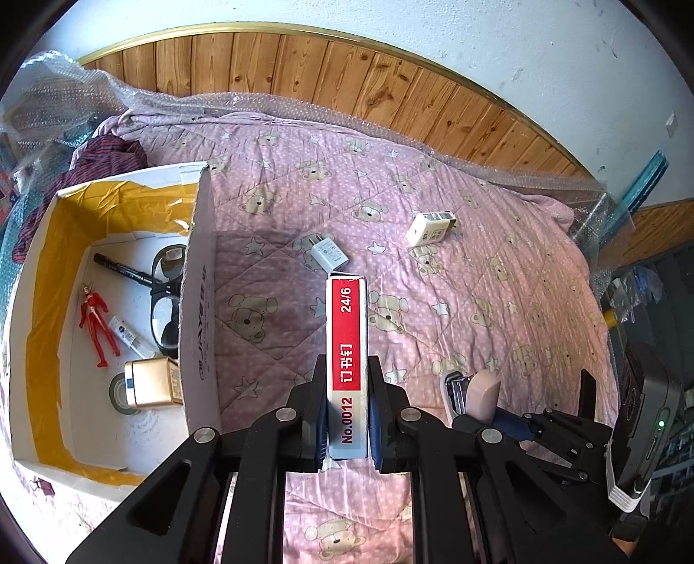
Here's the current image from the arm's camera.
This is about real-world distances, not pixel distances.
For the log: distance between the spot at column 418, row 333 and the spot at column 509, row 249? A rough figure will do. Use a full sentence. -> The spot at column 509, row 249 lies at a distance from the spot at column 418, row 333 of about 14 inches.
Work out how far the spot at column 498, row 345 is from the camera's viewpoint. A rough figure will do. Use a full sentence. -> From the viewpoint of this photo, the spot at column 498, row 345 is 15 inches away.
Is the spot at column 134, row 276 less than 23 inches from the camera? -> yep
From where this photo was taken, how far away is the spot at column 144, row 365? A rough figure will do. Use a full sentence. -> The depth of the spot at column 144, row 365 is 8 inches.
what's the real distance the spot at column 347, row 161 to the spot at column 498, row 345
A rough figure will do. Use a full sentence. -> The distance separating the spot at column 347, row 161 and the spot at column 498, row 345 is roughly 17 inches.
What's the z-distance of the spot at column 382, row 431 from the camera? A rough figure will do. Use a full sentence. -> Along the camera's viewing axis, the spot at column 382, row 431 is 3 inches out.
